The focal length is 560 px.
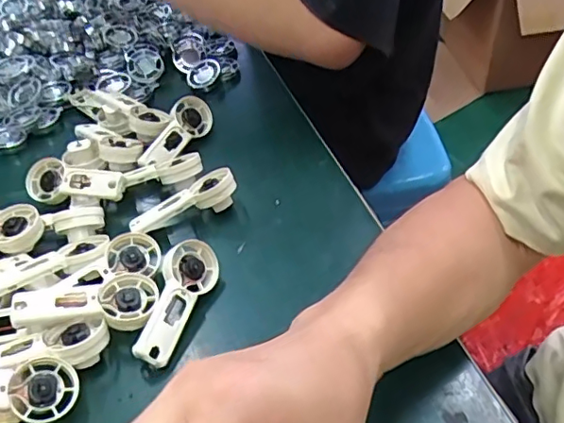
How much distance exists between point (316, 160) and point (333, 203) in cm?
6.3

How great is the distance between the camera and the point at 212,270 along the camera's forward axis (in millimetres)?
421

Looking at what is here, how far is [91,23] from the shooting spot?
2.172 ft

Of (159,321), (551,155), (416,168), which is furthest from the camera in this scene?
(416,168)

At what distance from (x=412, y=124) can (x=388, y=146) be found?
5.8 centimetres

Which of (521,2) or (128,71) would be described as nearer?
(128,71)

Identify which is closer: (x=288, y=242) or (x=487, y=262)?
(x=487, y=262)

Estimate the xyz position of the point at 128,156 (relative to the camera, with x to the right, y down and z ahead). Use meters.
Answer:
(-0.138, -0.050, 0.504)

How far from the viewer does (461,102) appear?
1.686 metres

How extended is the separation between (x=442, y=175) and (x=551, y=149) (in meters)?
0.584

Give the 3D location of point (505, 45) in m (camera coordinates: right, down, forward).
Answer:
(0.657, -0.486, 1.656)

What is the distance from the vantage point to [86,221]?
44.5 cm

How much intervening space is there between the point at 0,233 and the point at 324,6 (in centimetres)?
32.2

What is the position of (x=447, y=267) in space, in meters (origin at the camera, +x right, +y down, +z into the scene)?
(0.096, 0.033, 0.327)

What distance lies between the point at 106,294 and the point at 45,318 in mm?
41

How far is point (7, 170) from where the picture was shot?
0.565 m

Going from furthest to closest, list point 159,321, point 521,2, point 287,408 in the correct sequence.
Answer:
point 521,2
point 159,321
point 287,408

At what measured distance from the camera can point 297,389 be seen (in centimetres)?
20.8

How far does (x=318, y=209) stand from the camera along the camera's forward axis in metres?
0.476

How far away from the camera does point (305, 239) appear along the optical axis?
45.2cm

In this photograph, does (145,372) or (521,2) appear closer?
(145,372)

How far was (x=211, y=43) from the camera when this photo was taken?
26.17 inches

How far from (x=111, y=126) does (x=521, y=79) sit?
5.034 ft
